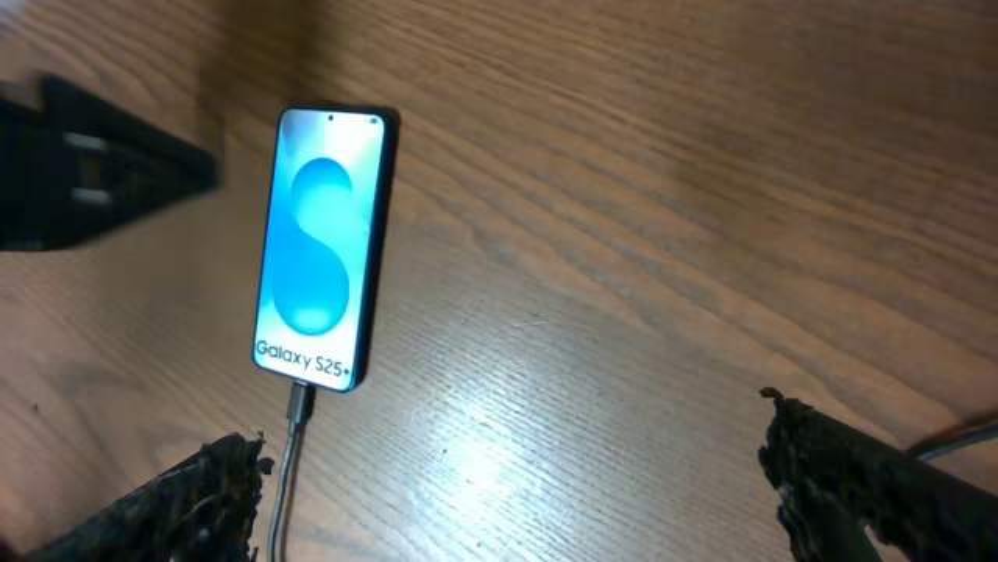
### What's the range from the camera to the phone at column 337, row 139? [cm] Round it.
28 cm

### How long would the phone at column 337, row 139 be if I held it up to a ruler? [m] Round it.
0.16 m

